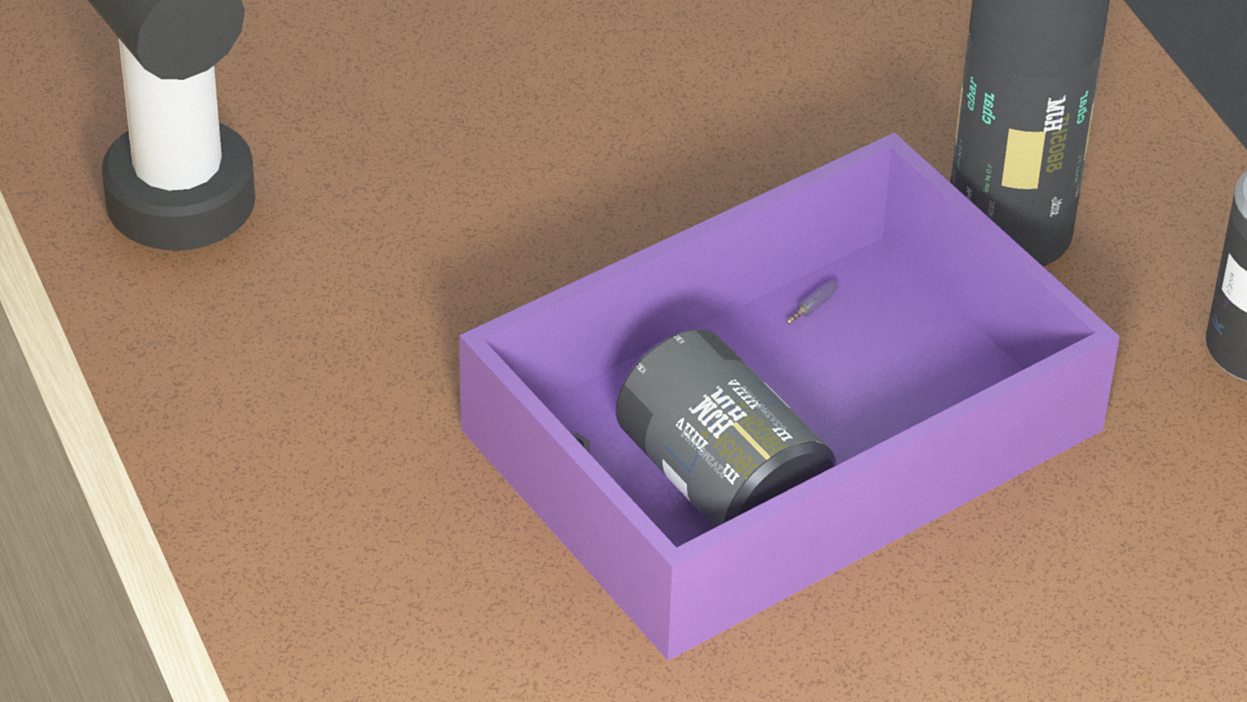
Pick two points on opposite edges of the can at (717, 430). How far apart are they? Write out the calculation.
Actual span: about 7.2 cm
Edge pixels: (668, 477), (766, 385)
Span in the image = sqrt((766 - 668)^2 + (477 - 385)^2) = 134 px
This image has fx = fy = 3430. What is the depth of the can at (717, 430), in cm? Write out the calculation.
Distance from the camera = focal length * actual span / span in the image = 3430 * 7.2 / 134 = 184.3 cm
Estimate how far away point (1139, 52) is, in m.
2.162
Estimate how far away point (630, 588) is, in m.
1.810
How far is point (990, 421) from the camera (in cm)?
185.2
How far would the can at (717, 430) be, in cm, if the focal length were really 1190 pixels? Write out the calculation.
Distance from the camera = focal length * actual span / span in the image = 1190 * 7.2 / 134 = 63.9 cm
